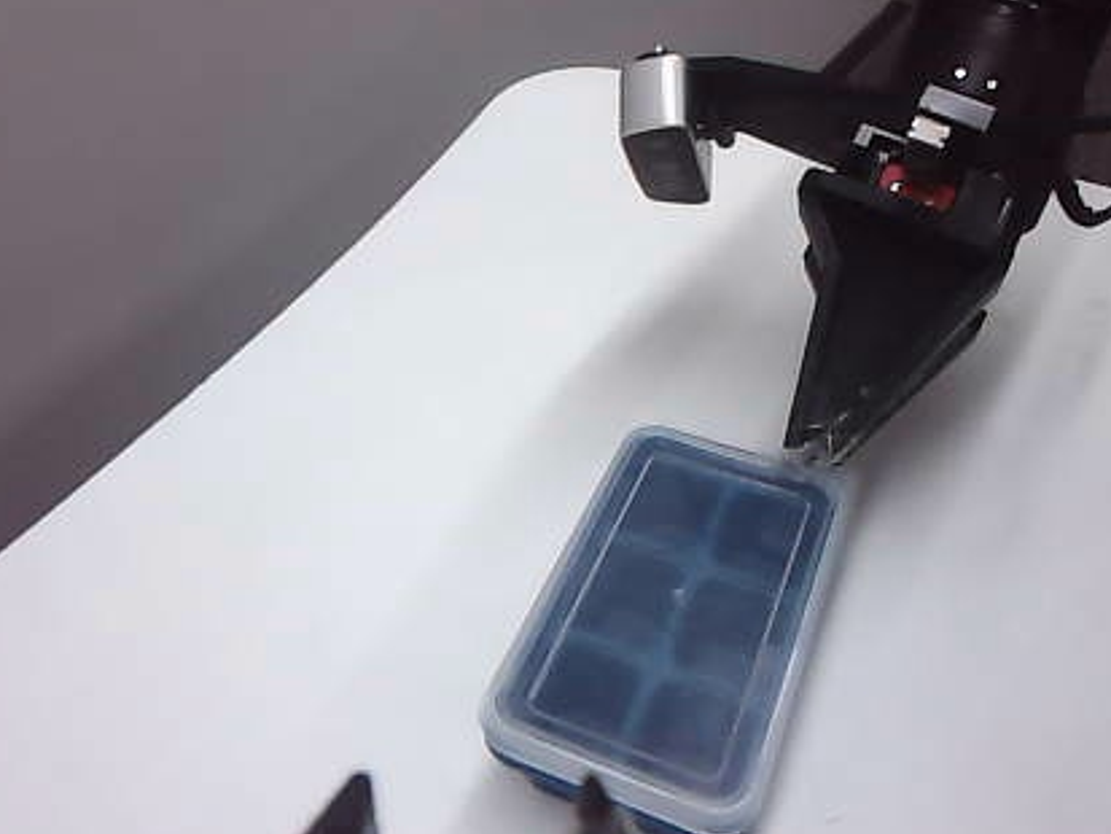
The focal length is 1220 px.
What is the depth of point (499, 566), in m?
0.368
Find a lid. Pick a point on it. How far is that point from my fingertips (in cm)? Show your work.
Where the fingertips would meet: at (471, 802), depth ≈ 9.5 cm
Lid: at (649, 673), depth ≈ 30.5 cm
Ahead = object depth - fingertip depth = 30.5 - 9.5 = 21.0 cm
Right of the fingertips ≈ 2.4 cm
Down from the fingertips ≈ 5.2 cm
Straight-line distance = sqrt(ahead^2 + right^2 + down^2) = sqrt(21.0^2 + 2.4^2 + 5.2^2) = 21.8 cm
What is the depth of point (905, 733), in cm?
32.0
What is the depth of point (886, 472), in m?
0.393
